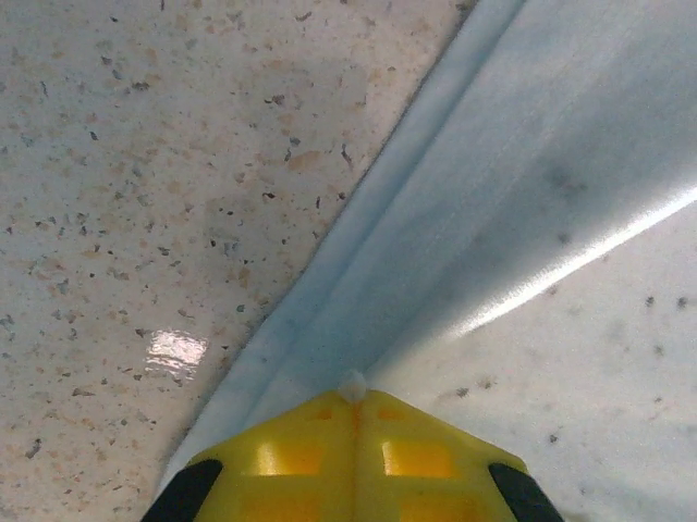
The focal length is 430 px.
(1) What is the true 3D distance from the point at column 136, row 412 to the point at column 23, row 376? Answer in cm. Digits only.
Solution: 3.1
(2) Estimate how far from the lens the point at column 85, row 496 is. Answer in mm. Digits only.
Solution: 128
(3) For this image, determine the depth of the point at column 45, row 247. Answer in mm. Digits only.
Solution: 103
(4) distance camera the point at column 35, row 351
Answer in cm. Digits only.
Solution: 11.2
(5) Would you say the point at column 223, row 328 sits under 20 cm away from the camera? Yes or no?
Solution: yes
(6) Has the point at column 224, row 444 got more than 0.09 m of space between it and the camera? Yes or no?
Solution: no
